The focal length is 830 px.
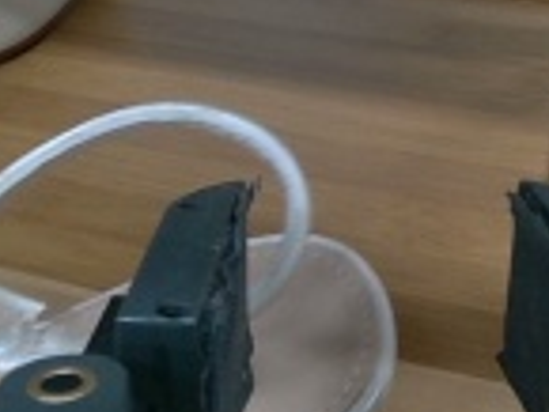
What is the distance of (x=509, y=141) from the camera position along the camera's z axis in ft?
0.86

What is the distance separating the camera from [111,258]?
0.783 feet

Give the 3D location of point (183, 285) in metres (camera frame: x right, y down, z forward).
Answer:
(-0.009, 0.008, 0.079)

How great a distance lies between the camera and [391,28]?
315mm

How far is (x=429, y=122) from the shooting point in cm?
27.2

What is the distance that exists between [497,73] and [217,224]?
221mm

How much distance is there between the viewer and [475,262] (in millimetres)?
226

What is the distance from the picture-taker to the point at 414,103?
0.28 metres

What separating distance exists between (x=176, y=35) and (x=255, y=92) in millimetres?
51

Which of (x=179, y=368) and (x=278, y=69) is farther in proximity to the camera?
(x=278, y=69)

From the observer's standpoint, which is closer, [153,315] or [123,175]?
[153,315]

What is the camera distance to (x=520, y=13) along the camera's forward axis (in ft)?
1.04

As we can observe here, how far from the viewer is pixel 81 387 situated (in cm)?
6.9

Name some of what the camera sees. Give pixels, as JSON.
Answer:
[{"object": "heel strap", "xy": [168, 119]}]

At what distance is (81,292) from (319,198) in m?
0.07

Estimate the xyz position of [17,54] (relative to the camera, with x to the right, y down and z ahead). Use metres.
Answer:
(-0.098, -0.058, 0.318)

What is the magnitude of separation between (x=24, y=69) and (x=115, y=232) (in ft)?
0.32
